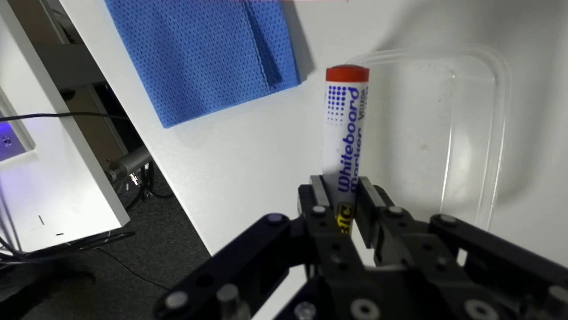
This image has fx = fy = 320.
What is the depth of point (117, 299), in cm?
176.8
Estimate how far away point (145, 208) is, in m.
1.532
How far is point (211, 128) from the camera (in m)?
0.294
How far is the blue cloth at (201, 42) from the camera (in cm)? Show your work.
Physical size ≈ 12.9 cm
Edge pixels: (133, 65), (284, 15)
Apparent size = √((284 − 133)² + (65 − 15)²) = 159 px
Distance = focal length × physical size / apparent size = 320 × 12.9 / 159 = 26.0 cm
